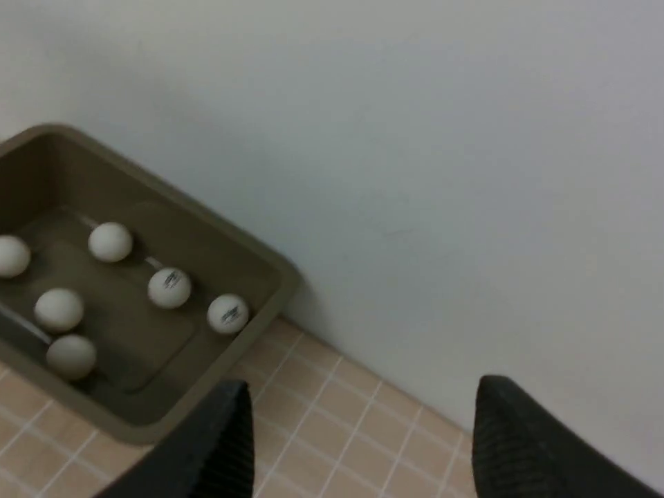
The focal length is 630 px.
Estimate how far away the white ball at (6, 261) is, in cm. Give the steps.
True size ~ 3.9 cm
Edges: (6, 235), (6, 277)
Size in pixels = 277 - 235 = 42 px
Distance from the camera = focal length * true size / size in pixels = 630 * 3.9 / 42 = 58.5 cm
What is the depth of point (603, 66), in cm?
34.7
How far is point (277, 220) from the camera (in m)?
0.568
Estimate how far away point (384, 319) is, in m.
0.584
